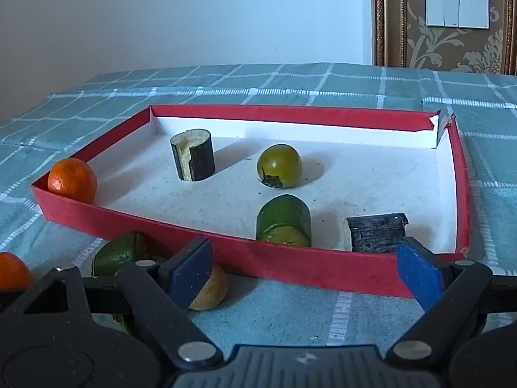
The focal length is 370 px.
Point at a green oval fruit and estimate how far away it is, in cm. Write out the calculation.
Location: (280, 166)
Endpoints: (256, 166), (301, 166)
Size in the image = 301 − 256 = 45 px
True size ≈ 3.4 cm
Distance = focal length × true size / size in the image = 370 × 3.4 / 45 = 28.0 cm
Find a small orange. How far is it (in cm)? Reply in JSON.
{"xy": [73, 179], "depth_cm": 24.3}
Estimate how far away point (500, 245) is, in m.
0.209
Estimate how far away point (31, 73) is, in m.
0.875
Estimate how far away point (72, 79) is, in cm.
89.7
